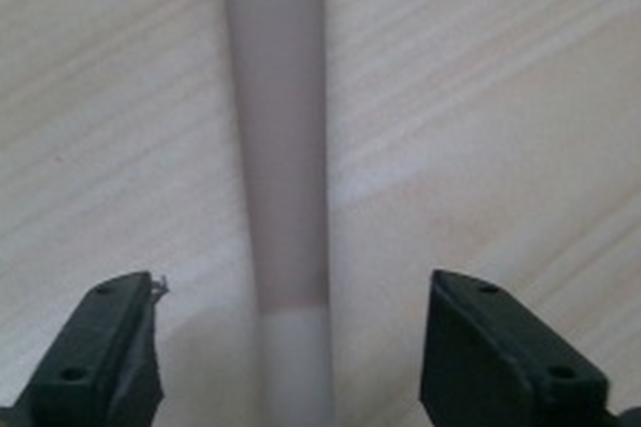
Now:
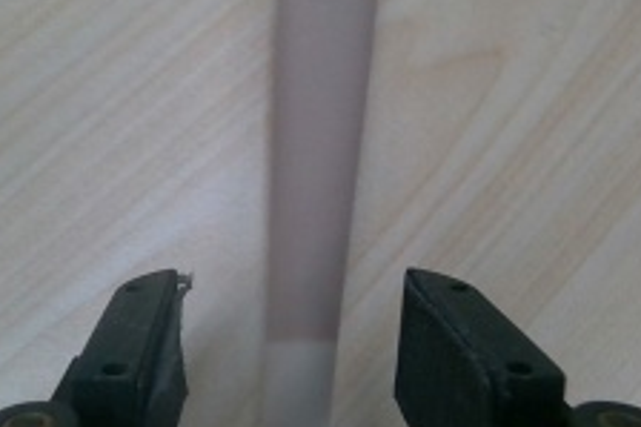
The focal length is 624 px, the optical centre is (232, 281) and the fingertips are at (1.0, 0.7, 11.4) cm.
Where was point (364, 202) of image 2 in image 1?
[587, 184]
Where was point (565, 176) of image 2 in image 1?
out of view
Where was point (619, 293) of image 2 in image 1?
out of view
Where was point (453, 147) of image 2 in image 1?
out of view
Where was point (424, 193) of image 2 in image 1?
out of view
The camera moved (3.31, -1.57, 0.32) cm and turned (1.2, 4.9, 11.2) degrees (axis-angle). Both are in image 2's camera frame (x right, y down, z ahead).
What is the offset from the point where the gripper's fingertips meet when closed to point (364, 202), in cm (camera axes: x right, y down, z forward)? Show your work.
Same point in image 1: (587, 184)
Lens distortion: small
Corrected for the turn = (587, 184) rotated by (-1.2, -4.9, -11.2) degrees = (496, 142)
Shift in x = 496 - 364 = 132 px
Pixels from centre = 496 - 232 = 264 px
Depth = (focal length · move right - pixels from centre · move ahead) / shift = (624 · 3.31 - 264 · 0.32) / 132 = (2065.44 - 84.48) / 132 = 1980.96 / 132 = 15.0 cm
Right of the camera = (x - centre x) · depth / focal length = (364 - 232) · 15.0 / 624 = 3.2 cm
Down from the camera = (y - centre y) · depth / focal length = (202 - 281) · 15.0 / 624 = -1.9 cm
Offset = (right, down, depth) - fingertips = (3.2, -1.9, 15.0) - (1.0, 0.7, 11.4) = (2.2, -2.6, 3.6) cm
Between the fingers? no
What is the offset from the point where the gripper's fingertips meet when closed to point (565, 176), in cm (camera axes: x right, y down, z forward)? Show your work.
Same point in image 1: out of view, so can't triangulate
Depth ≈ 14.6 cm
Right of the camera = (x - centre x) · depth / focal length = (565 - 232) · 14.6 / 624 = 7.8 cm
Down from the camera = (y - centre y) · depth / focal length = (176 - 281) · 14.6 / 624 = -2.5 cm
Offset = (right, down, depth) - fingertips = (7.8, -2.5, 14.6) - (1.0, 0.7, 11.4) = (6.8, -3.2, 3.2) cm
Between the fingers? no
